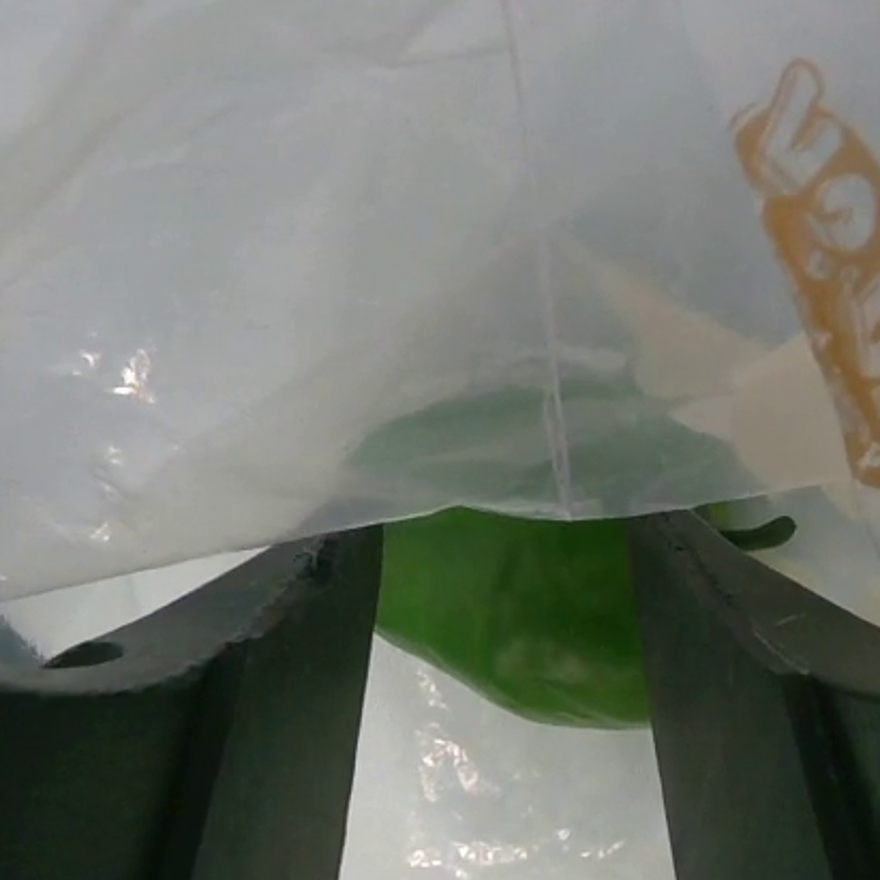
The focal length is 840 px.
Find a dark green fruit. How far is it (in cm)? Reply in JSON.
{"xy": [512, 604], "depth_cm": 16.2}
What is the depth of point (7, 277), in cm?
30.8
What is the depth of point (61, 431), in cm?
29.4
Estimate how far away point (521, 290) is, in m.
0.23
